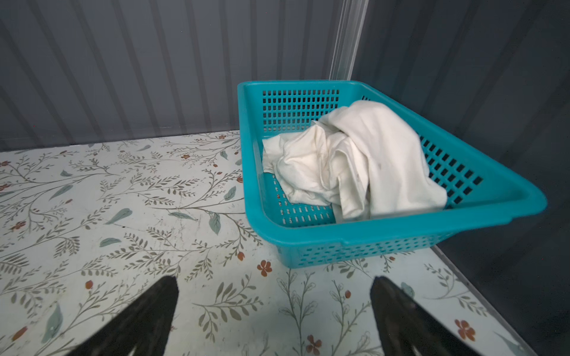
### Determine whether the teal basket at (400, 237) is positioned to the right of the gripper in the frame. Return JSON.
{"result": true}

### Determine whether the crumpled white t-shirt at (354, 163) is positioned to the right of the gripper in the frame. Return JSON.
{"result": true}

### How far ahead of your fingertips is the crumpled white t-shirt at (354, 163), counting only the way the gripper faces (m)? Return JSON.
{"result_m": 0.15}

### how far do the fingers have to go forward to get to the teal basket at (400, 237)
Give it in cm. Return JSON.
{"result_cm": 4}

